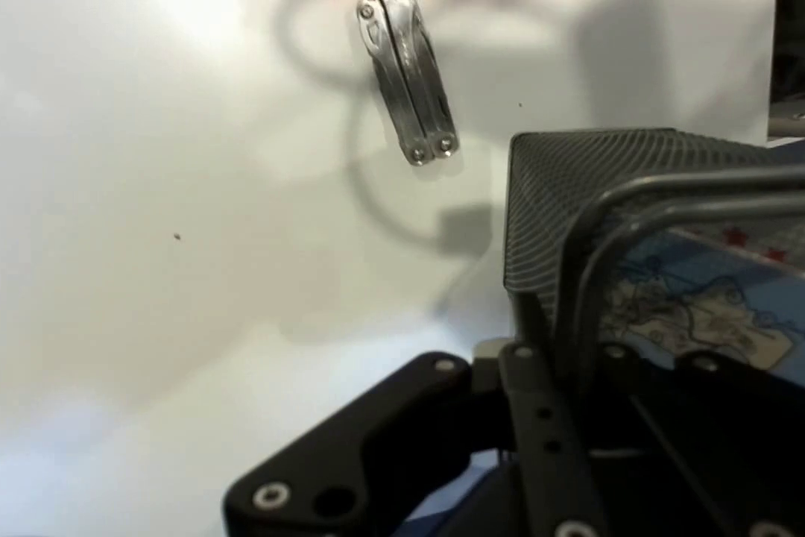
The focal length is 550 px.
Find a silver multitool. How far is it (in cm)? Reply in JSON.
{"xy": [409, 82], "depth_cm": 30.4}
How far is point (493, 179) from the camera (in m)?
0.343
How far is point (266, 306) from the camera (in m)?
0.353
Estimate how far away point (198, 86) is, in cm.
29.7
